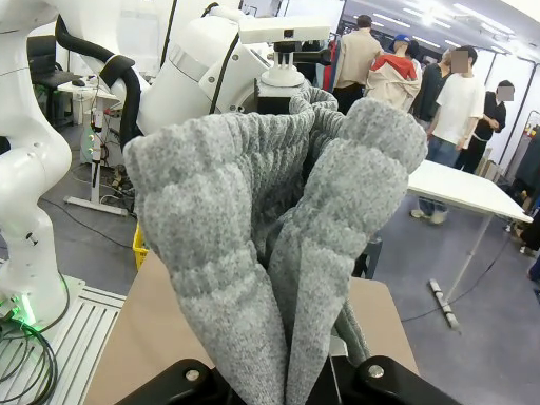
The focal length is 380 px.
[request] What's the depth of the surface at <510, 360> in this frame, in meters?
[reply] 1.90 m
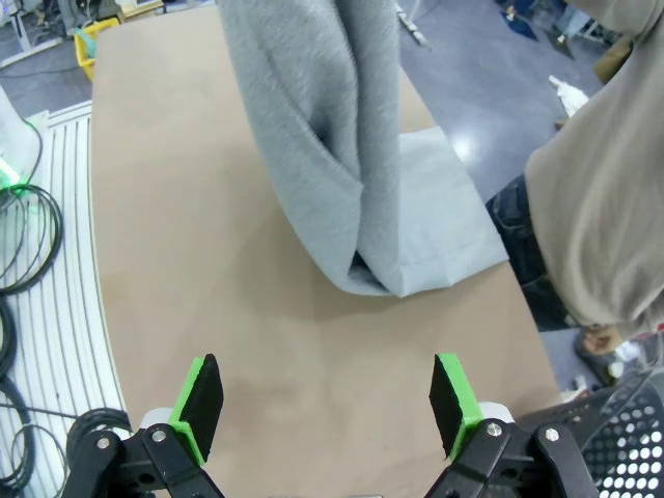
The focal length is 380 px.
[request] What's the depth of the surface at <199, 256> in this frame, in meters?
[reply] 0.48 m
